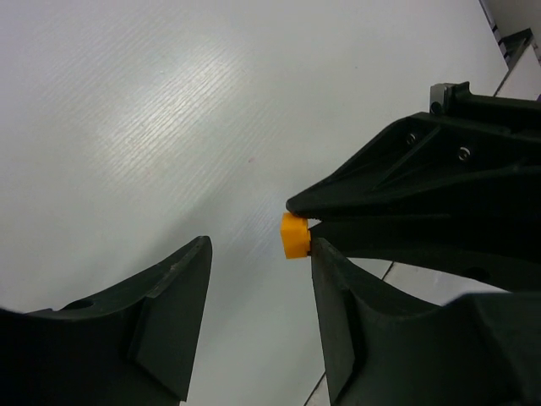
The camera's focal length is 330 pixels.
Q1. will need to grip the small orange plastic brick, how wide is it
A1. Approximately 1.2 cm.

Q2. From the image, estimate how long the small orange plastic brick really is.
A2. Probably 1.9 cm.

